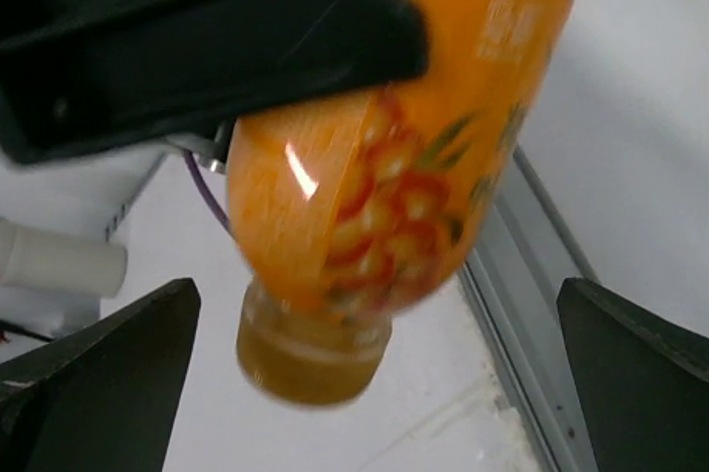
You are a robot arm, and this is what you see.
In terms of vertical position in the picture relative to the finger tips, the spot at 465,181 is further up.
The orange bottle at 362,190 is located 42 mm from the end effector's fingertips.
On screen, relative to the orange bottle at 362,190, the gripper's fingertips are lower.
